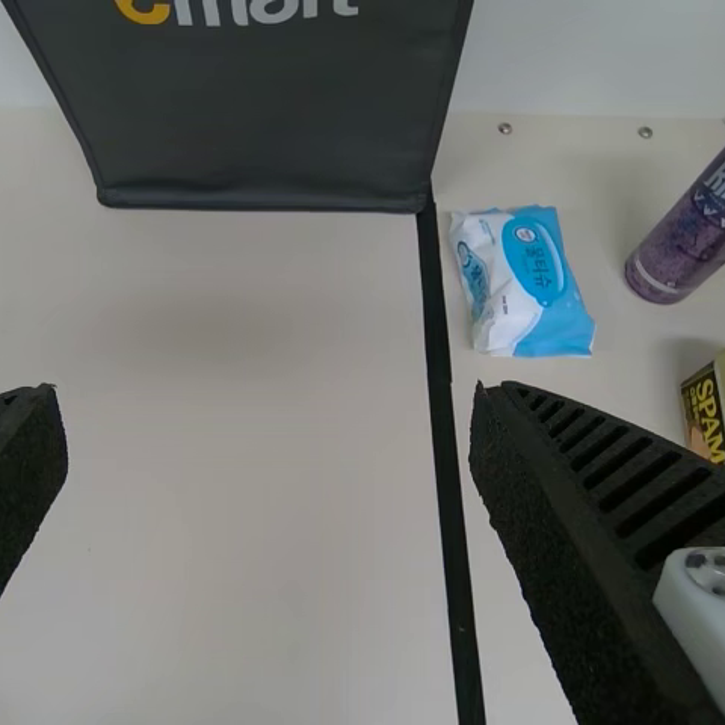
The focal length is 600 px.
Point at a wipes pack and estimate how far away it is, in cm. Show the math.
Position in the image: (523, 293)
Opposite edges: (507, 212), (538, 355)
Span in pixels = sqrt((538 - 507)^2 + (355 - 212)^2) = 146 px
Physical span ≈ 11.7 cm
Distance from the camera = focal length * physical span / span in pixels = 600 * 11.7 / 146 = 48.1 cm
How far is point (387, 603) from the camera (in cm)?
40.1
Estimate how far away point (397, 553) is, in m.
0.414
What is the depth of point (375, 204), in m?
0.529
